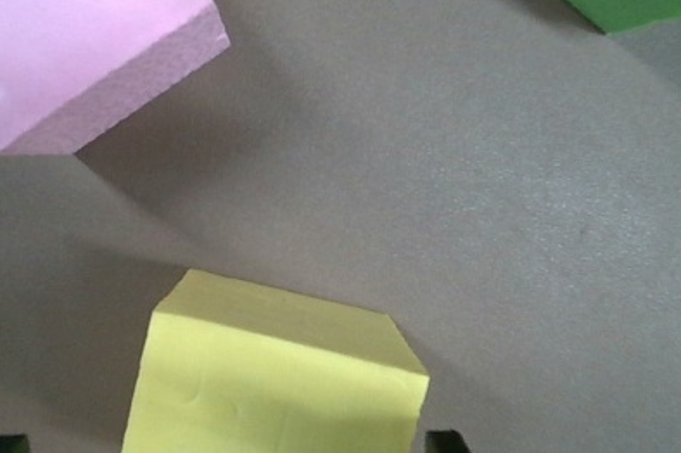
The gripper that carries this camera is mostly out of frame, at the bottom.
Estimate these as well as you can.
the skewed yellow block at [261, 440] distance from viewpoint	15 cm
